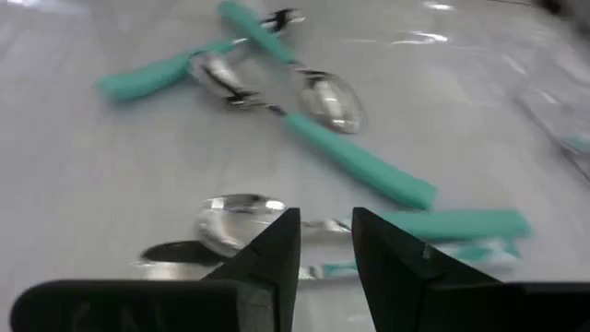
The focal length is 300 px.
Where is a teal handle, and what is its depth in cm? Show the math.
Position in the image: (461, 226)
Edges: (454, 210), (455, 240)
Span in the image = sqrt((455 - 454)^2 + (240 - 210)^2) = 30 px
Physical span: about 1.8 cm
Distance = focal length * physical span / span in the image = 300 * 1.8 / 30 = 18.0 cm
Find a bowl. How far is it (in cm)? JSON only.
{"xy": [241, 219], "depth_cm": 14.2}
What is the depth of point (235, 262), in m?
0.065
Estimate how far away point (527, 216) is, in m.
0.201
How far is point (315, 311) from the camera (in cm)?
14.2
